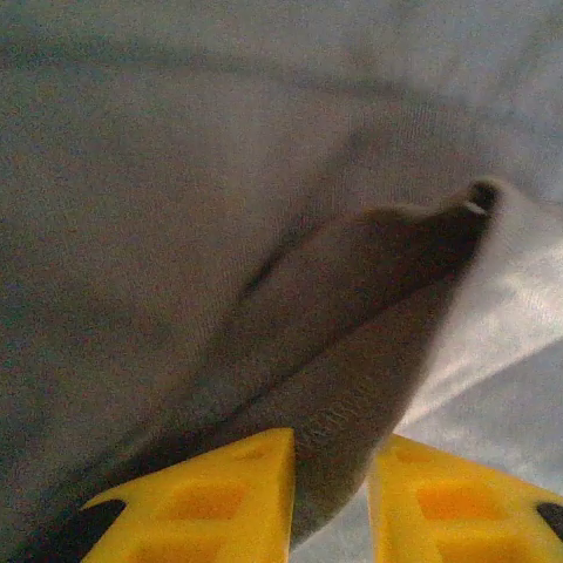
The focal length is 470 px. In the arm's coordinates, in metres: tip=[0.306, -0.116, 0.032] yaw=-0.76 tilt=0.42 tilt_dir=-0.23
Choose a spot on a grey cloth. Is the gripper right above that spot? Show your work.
Grey cloth: at (150, 149)
Going straight down, the gripper lands at: (330, 453)
Error right in the image ≈ -0.030 m
Error up in the image ≈ 0.059 m
Image right, in the arm's axes = (cos(yaw), sin(yaw)) = (cos(-0.76), sin(-0.76)) = (0.725, -0.689)
Image up, in the arm's axes = (-sin(yaw), cos(yaw)) = (0.689, 0.725)
Move = error right · image right + error up · image up = -0.030 · (0.725, -0.689) + 0.059 · (0.689, 0.725) = (0.019, 0.063) m
New position = tip + move = (0.306, -0.116) + (0.019, 0.063) = (0.325, -0.053) m
Length of the move = √(0.019² + 0.063²) = 0.066 m
Lined up (within 0.02 m)? 0.066 ≥ 0.02, so no
